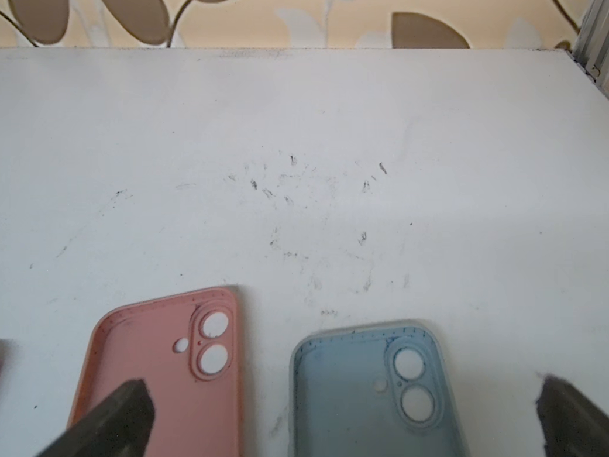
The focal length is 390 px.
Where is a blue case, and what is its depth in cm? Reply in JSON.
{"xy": [374, 445], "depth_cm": 17.4}
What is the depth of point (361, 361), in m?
0.200
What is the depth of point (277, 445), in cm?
17.4
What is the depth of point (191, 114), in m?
0.364
